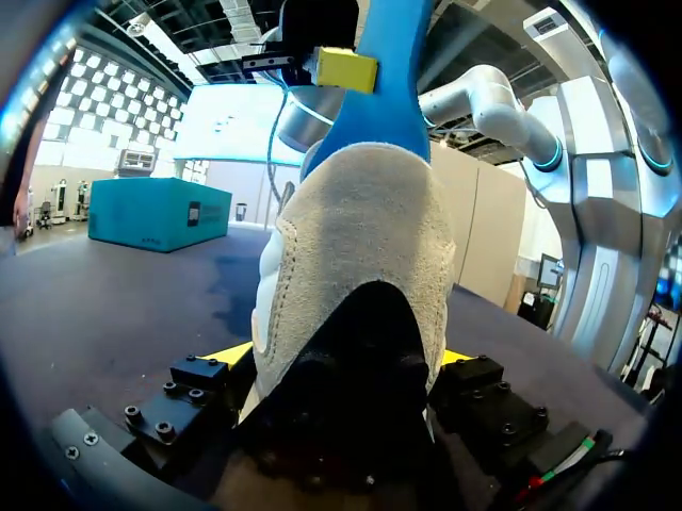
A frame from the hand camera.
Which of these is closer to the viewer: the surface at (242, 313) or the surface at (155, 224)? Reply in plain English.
The closer one is the surface at (242, 313).
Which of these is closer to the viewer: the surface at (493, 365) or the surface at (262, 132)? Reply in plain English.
The closer one is the surface at (493, 365).
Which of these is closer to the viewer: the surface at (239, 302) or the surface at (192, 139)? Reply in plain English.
The closer one is the surface at (239, 302).
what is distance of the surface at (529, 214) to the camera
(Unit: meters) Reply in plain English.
2.111 meters, roughly.
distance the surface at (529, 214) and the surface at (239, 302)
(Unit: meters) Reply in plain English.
My estimate is 3.255 meters.
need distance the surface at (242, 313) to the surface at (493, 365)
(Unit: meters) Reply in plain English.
Straight line: 0.201 meters.
